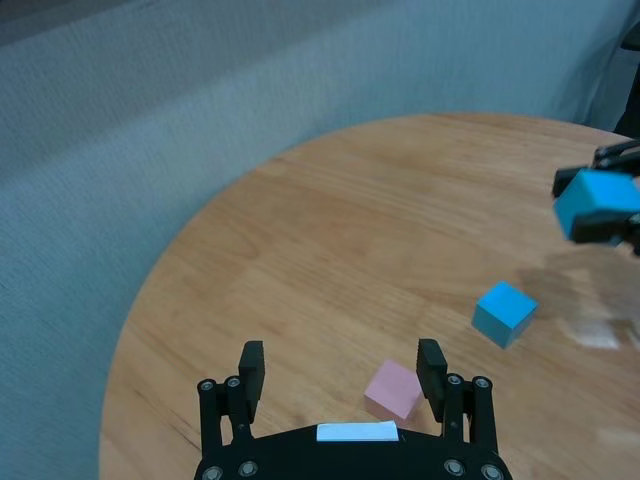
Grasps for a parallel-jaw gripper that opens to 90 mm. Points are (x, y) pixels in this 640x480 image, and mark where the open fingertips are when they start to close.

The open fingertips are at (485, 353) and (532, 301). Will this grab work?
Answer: Yes

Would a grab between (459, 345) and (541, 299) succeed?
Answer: Yes

